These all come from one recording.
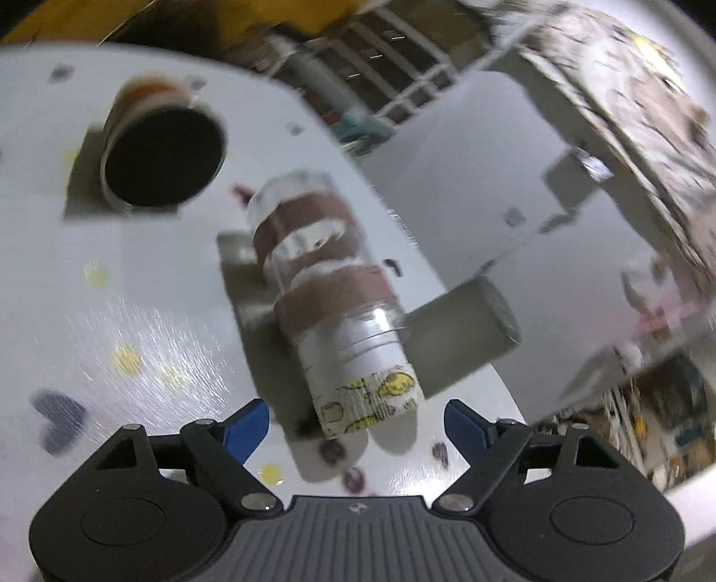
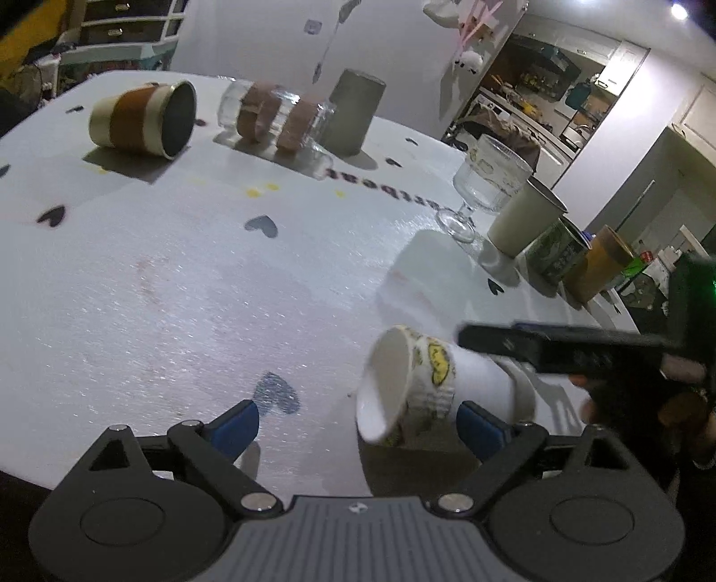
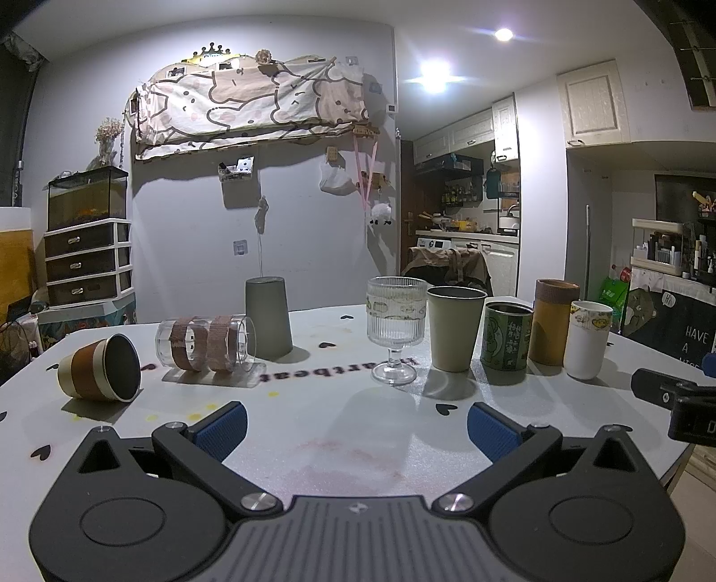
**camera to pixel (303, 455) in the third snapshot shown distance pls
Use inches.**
10.6

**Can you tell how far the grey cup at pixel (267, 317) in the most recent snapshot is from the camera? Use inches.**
18.7

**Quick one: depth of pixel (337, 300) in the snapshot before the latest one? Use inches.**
9.5

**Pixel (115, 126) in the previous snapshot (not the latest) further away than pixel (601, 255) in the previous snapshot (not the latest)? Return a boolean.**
false

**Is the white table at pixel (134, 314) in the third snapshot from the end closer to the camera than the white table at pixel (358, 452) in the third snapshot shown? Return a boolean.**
true

